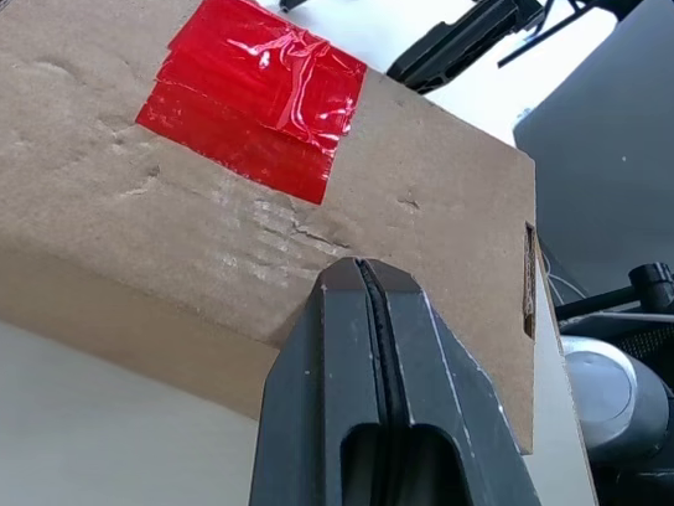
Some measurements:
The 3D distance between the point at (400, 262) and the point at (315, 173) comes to 0.03 meters.
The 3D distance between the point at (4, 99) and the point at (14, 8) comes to 0.03 meters.
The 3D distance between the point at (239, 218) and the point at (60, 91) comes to 0.05 meters.
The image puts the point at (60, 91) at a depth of 0.10 meters.
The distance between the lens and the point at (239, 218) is 0.11 meters.
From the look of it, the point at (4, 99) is 0.10 meters from the camera.
